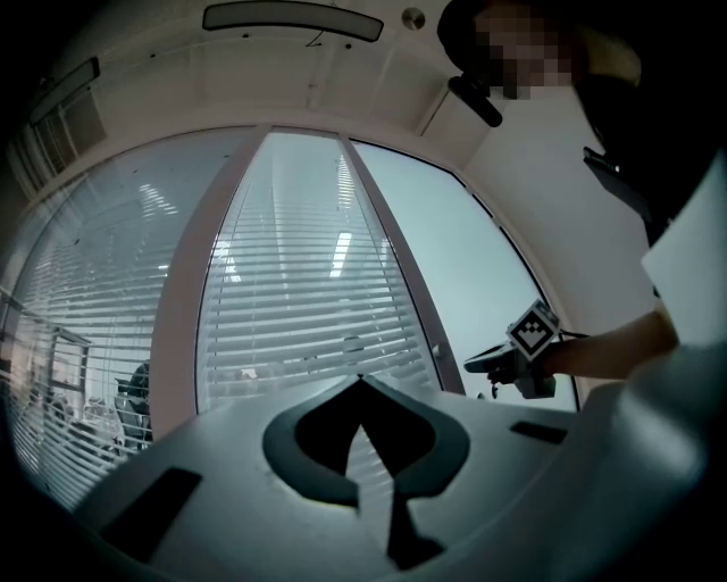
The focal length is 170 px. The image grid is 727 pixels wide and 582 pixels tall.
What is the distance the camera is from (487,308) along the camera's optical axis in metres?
0.47

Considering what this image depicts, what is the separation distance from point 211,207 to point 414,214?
0.61 meters

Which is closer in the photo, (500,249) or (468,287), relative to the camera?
(468,287)

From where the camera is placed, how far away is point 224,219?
0.30 metres

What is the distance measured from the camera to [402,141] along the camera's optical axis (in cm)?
108.0

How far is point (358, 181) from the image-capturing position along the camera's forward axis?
0.55 meters

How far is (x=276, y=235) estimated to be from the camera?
336mm

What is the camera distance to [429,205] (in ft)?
2.20

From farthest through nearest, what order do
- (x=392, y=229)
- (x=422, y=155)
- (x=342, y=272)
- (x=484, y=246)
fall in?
(x=422, y=155) → (x=484, y=246) → (x=392, y=229) → (x=342, y=272)

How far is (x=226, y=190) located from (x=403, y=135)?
167.9 centimetres

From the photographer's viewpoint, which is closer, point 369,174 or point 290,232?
point 290,232

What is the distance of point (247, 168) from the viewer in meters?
0.41

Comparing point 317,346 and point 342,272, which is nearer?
point 317,346

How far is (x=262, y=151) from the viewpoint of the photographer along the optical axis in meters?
0.50

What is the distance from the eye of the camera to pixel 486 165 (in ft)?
3.57

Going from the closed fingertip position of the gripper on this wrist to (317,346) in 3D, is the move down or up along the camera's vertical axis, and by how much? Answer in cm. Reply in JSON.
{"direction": "down", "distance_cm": 3.7}

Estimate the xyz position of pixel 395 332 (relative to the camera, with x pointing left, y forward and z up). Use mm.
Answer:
(-64, 321, -82)

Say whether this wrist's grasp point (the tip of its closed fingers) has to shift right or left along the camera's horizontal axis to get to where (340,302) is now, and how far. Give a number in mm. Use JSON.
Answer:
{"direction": "left", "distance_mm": 50}

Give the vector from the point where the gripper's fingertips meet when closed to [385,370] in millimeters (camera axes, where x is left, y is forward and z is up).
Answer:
(-31, 170, -86)

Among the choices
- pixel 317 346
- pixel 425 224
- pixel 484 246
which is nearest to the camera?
pixel 317 346

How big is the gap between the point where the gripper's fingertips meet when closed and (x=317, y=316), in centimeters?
19.7

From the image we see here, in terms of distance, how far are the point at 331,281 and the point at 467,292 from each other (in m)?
0.40

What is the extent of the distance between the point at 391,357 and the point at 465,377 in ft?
0.61

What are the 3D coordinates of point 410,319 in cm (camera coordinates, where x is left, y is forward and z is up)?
(-9.8, 34.2, -6.1)

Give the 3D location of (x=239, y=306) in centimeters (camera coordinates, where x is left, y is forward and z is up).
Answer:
(20.3, 24.4, -2.7)

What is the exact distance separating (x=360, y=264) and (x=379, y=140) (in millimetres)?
1095

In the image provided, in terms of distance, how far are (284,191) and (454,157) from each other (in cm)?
186.3
